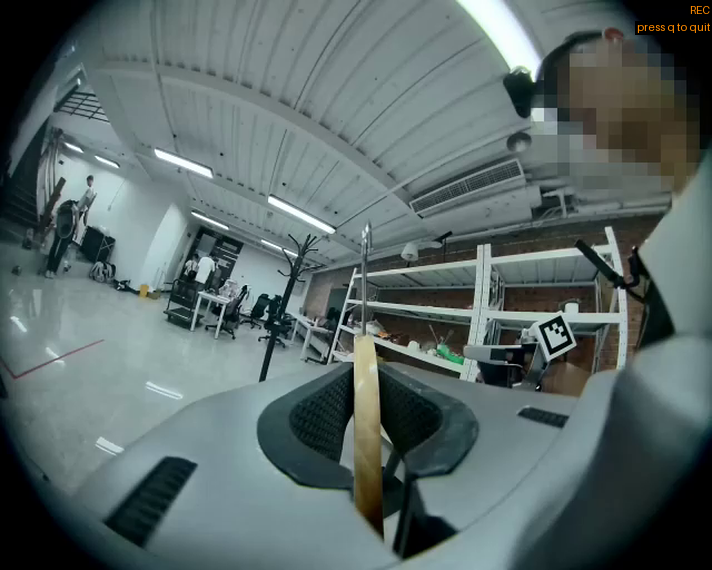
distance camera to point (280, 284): 5.97 metres
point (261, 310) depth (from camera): 4.96 metres
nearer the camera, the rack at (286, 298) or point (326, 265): The rack at (286, 298)
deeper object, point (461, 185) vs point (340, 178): Point (340, 178)
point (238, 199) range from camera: 3.16 metres
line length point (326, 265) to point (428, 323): 4.33 metres
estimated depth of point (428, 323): 2.09 metres
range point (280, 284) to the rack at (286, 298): 5.26 metres
